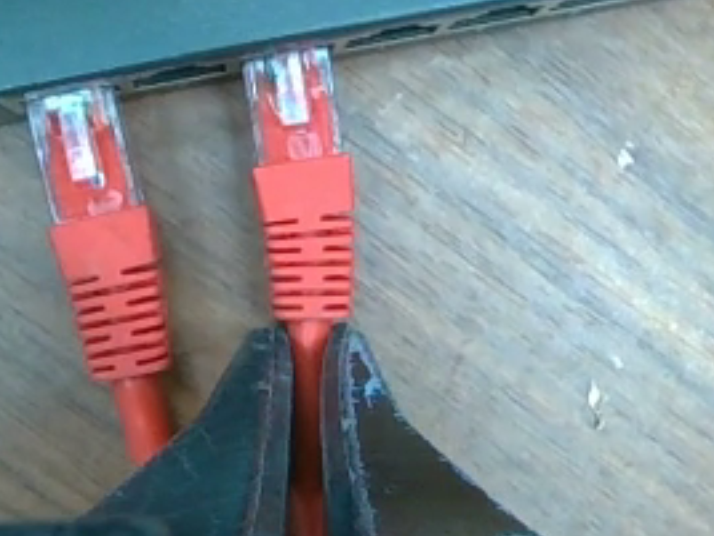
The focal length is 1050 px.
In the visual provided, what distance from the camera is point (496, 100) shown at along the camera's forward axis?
156 mm

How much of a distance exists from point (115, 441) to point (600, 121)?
86 mm

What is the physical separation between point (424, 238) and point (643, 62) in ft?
0.140

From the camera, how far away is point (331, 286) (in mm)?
141

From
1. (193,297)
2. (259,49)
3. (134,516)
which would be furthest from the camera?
(193,297)

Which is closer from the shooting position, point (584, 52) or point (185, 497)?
point (185, 497)

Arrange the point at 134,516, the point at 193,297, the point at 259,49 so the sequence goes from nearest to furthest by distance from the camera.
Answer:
the point at 134,516 → the point at 259,49 → the point at 193,297

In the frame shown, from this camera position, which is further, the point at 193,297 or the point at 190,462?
the point at 193,297

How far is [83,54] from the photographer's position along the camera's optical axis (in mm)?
128

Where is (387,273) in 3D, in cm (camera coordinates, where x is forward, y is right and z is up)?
(15.5, 0.4, -0.1)

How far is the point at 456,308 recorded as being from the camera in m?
0.156

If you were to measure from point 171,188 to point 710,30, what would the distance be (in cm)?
8.4

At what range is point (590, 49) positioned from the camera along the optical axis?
157mm

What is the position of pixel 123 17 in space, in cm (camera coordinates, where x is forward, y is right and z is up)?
(12.8, -2.9, 3.1)

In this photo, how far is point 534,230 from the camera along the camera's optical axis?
0.157 metres

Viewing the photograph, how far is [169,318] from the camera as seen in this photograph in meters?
0.152

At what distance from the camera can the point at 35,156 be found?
0.489 feet

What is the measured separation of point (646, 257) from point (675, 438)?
2.8cm

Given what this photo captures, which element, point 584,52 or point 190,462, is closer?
point 190,462

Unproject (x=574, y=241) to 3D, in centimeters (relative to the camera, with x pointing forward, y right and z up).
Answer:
(15.8, 3.2, 0.4)

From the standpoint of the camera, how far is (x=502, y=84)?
15.6 centimetres
